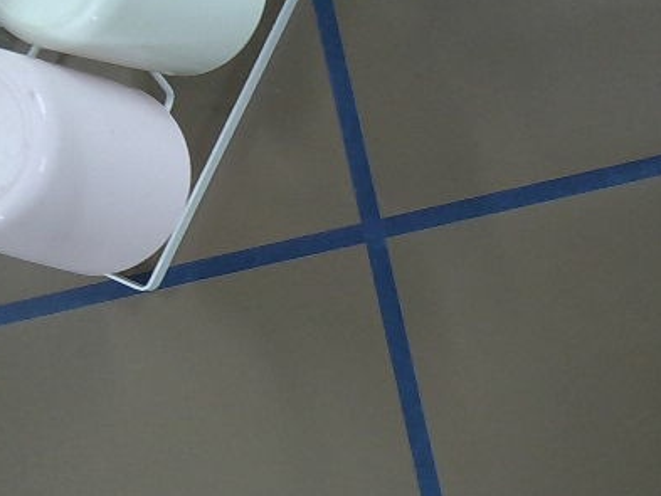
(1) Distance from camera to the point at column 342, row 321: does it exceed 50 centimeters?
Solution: no
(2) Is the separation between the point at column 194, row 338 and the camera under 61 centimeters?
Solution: yes
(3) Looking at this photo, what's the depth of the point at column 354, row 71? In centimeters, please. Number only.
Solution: 38.7
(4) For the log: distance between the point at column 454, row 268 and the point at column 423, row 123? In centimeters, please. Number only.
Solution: 7.3
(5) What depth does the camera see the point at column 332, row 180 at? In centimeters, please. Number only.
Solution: 38.4
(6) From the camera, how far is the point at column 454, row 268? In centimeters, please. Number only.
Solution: 37.7
